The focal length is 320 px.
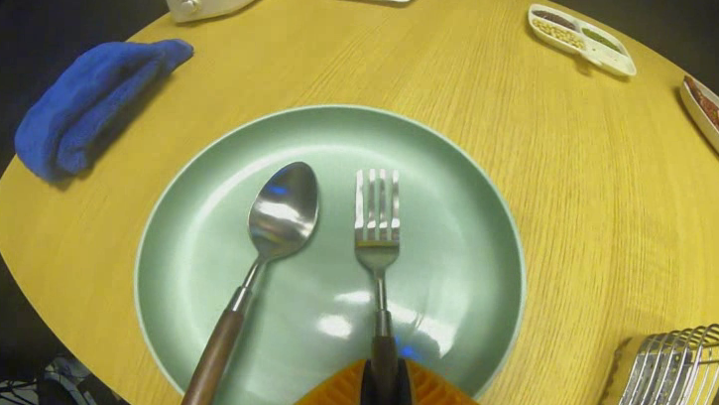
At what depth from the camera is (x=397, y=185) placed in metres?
0.181

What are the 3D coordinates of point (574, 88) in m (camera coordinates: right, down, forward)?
(0.200, -0.132, 0.236)

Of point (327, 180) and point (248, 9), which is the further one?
point (248, 9)

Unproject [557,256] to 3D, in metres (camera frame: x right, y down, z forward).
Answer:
(0.120, 0.036, 0.165)

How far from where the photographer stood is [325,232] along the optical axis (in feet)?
0.572

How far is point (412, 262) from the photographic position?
16.3cm

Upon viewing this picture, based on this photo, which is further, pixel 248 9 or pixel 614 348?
pixel 248 9

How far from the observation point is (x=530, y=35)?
0.282 metres

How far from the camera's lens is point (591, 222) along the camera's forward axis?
0.569ft

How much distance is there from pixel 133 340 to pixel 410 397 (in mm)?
182

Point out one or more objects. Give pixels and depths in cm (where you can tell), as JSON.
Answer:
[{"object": "fork", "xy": [377, 235], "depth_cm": 16.6}, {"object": "spoon", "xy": [286, 211], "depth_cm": 17.0}, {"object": "green plate", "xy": [452, 283], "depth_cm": 15.5}, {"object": "folded blue cloth", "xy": [89, 105]}, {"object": "wire cutlery holder", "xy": [684, 393]}]

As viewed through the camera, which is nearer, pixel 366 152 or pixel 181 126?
pixel 366 152

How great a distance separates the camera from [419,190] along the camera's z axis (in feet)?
0.591

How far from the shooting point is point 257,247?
0.163 meters

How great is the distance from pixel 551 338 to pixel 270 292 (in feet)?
0.532

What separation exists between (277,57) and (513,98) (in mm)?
212

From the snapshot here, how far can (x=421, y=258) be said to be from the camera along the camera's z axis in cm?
16.3

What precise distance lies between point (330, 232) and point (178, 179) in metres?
0.099
